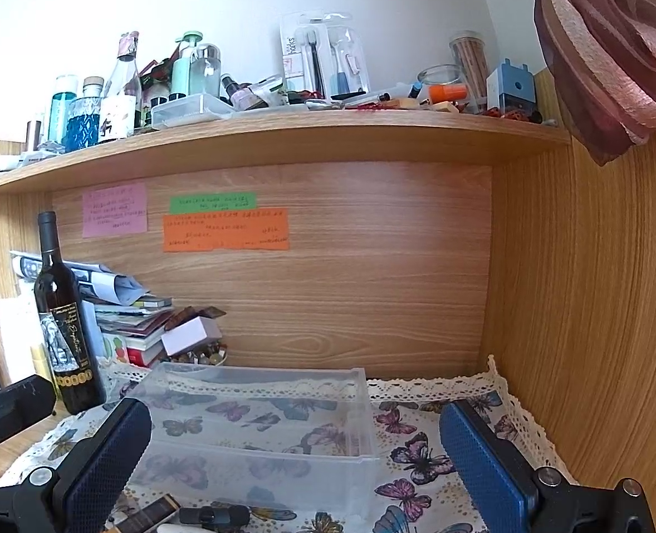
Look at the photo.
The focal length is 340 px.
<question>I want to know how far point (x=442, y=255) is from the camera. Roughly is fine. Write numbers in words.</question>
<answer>twenty inches</answer>
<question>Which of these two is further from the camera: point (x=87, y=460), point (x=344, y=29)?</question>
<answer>point (x=344, y=29)</answer>
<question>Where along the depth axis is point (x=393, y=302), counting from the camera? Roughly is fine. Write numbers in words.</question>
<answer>twenty inches</answer>
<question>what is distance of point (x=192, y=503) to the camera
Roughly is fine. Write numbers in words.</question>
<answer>nine inches</answer>
